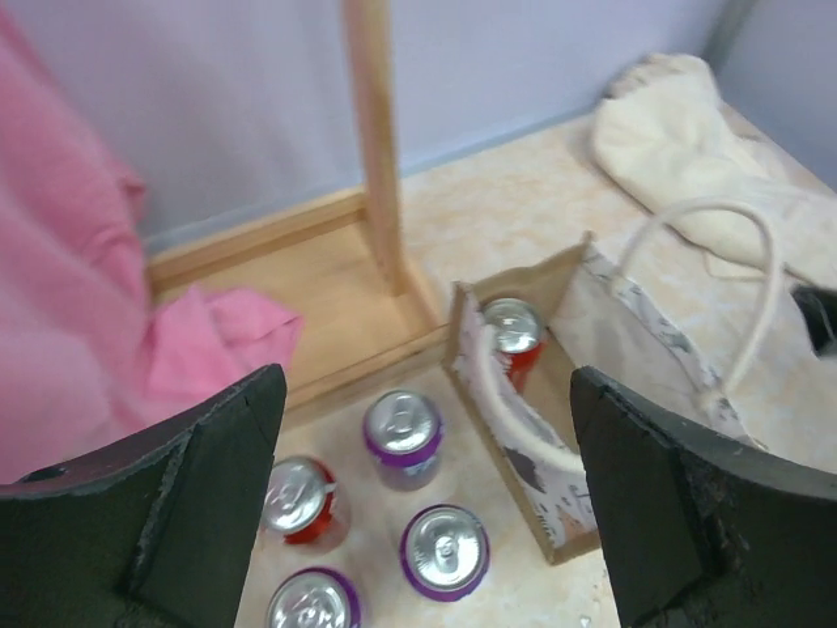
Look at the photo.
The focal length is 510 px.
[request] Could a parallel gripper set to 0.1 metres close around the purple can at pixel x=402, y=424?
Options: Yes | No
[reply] Yes
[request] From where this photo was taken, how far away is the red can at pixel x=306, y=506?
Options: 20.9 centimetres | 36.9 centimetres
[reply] 36.9 centimetres
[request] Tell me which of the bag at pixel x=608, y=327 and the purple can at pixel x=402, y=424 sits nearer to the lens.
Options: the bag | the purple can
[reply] the purple can
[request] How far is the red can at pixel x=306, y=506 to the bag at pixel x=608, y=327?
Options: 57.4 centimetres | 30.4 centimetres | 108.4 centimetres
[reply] 30.4 centimetres
